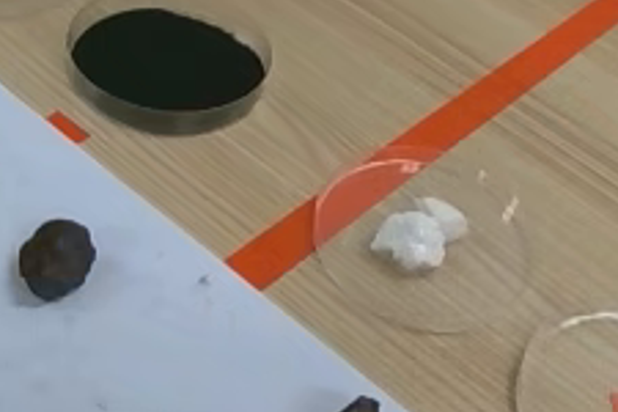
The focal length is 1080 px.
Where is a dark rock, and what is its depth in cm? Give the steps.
Location: (56, 259)
Endpoints: (30, 287), (86, 230)
Apparent span = √((86 − 30)² + (287 − 230)²) = 80 px
True span ≈ 2.7 cm
Depth = focal length × true span / apparent span = 1080 × 2.7 / 80 = 36.5 cm
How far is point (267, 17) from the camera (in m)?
0.526
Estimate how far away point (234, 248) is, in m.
0.419
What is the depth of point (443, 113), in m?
0.503
